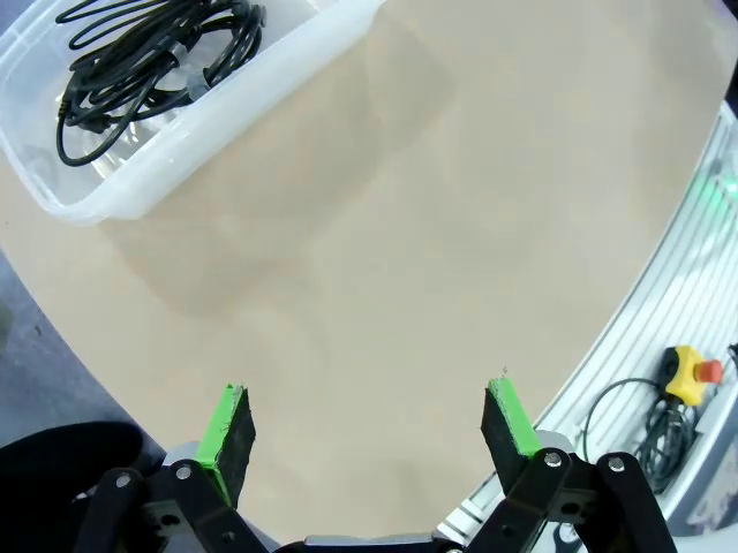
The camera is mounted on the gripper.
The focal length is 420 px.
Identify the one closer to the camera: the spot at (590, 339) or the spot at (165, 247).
the spot at (165, 247)
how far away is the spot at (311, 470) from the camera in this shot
about 33.8 centimetres
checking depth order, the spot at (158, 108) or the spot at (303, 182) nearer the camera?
the spot at (158, 108)
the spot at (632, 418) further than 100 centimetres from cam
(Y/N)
N
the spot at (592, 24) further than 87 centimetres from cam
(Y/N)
N
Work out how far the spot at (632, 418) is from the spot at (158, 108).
about 72.9 centimetres
